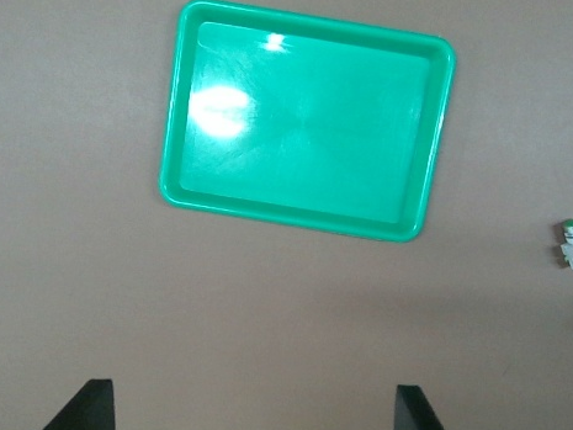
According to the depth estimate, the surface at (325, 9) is 60 cm from the camera.
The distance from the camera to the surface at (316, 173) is 62 cm.
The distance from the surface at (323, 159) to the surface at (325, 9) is 18 cm.
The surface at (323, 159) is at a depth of 62 cm.
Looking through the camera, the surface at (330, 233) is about 63 cm away.
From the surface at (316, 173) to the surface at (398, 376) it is 30 cm.
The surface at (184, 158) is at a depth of 62 cm.
